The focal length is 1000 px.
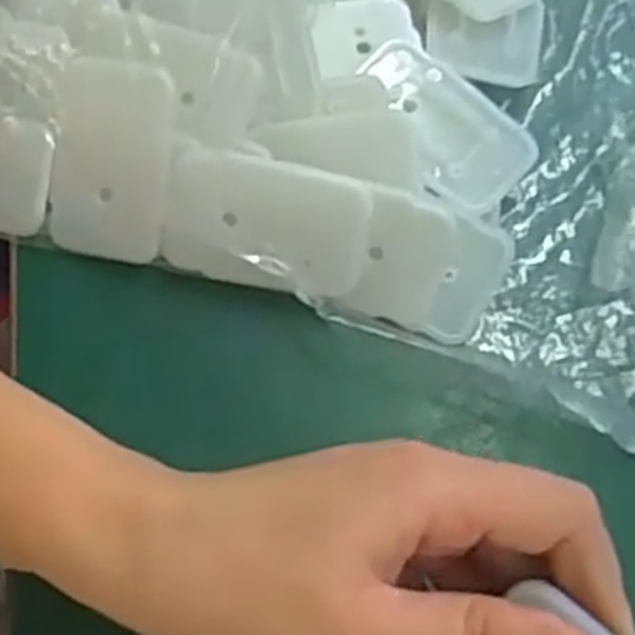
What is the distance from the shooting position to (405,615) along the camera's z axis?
0.770 ft

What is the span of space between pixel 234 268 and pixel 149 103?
6.4cm

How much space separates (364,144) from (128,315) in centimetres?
10.3

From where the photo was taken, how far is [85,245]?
35.2 centimetres

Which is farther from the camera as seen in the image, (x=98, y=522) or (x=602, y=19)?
(x=602, y=19)

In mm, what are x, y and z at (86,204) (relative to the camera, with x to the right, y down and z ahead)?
(-83, -41, 347)

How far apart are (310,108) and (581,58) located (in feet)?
0.39

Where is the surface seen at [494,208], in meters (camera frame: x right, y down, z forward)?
(0.060, -0.039, 0.360)

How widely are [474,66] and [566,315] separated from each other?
0.329 ft

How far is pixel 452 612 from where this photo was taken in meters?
0.24

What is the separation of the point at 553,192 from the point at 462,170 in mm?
39

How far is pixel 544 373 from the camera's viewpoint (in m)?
0.35

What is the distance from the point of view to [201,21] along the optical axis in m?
0.34

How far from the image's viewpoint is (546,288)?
1.203 ft

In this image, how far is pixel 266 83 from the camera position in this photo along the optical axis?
1.127 feet

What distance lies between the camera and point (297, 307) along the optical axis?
35.0 centimetres

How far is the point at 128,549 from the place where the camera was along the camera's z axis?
0.763ft

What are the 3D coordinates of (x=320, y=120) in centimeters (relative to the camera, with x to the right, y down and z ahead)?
(0.0, -6.9, 34.9)

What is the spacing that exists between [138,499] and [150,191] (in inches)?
5.33
